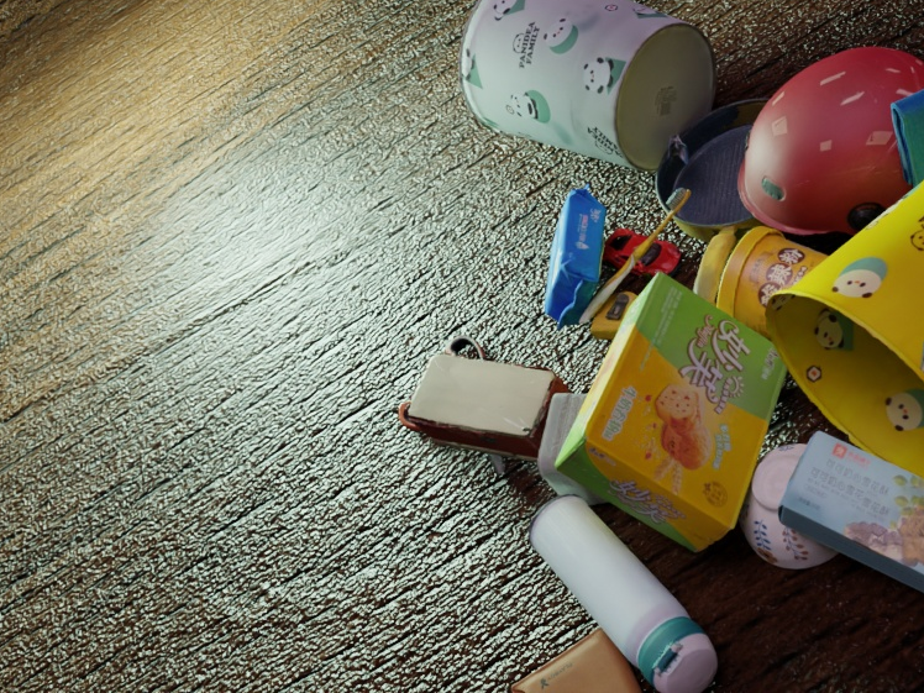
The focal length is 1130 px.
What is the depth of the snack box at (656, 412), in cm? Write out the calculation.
Edges: (729, 315), (631, 516)
Real size: about 20.5 cm
Apparent size = sqrt((729 - 631)^2 + (516 - 315)^2) = 224 px
Depth = focal length * real size / apparent size = 1130 * 20.5 / 224 = 103.4 cm
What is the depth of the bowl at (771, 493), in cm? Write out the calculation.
Edges: (770, 451), (803, 569)
Real size: about 11.0 cm
Apparent size = sqrt((803 - 770)^2 + (569 - 451)^2) = 123 px
Depth = focal length * real size / apparent size = 1130 * 11.0 / 123 = 101.1 cm
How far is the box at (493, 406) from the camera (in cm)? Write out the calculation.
Edges: (400, 406), (542, 434)
Real size: about 15.4 cm
Apparent size = sqrt((542 - 400)^2 + (434 - 406)^2) = 145 px
Depth = focal length * real size / apparent size = 1130 * 15.4 / 145 = 120.0 cm
